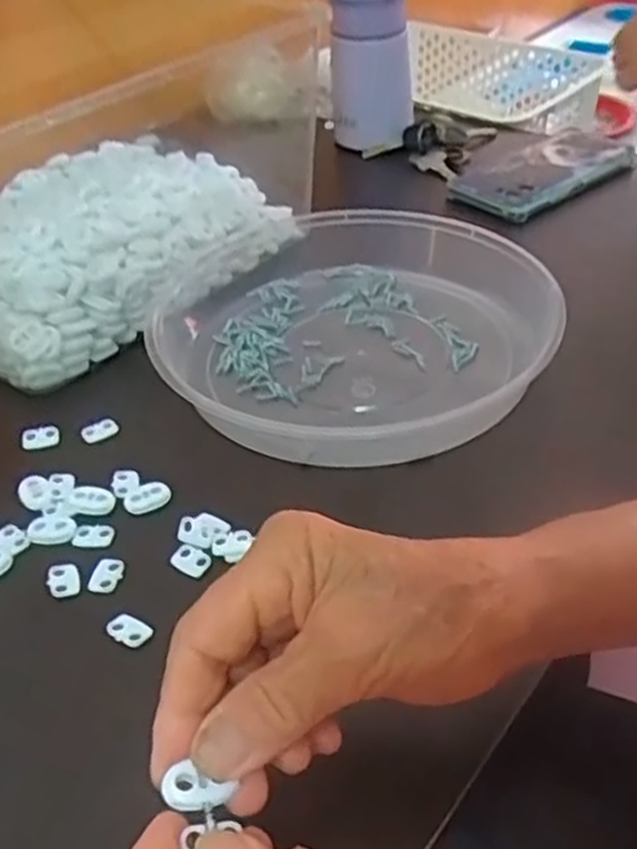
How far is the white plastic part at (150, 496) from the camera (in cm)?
39.9
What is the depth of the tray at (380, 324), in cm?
49.3
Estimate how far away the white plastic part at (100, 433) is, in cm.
44.3
